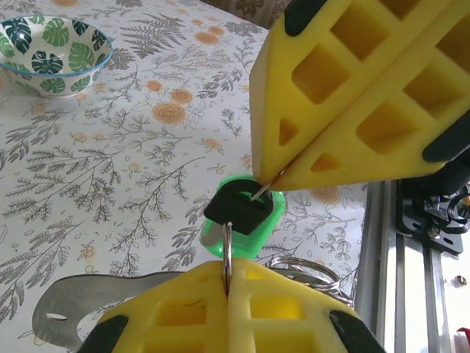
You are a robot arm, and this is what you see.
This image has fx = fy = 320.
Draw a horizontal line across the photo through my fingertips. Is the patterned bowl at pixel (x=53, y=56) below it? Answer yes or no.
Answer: No.
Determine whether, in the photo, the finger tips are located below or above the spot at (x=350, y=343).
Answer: The finger tips appear above the spot at (x=350, y=343) in the photo.
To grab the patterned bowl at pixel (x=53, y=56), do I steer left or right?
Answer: Left, that's it.
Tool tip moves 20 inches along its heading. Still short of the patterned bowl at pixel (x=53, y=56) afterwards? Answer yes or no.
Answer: no
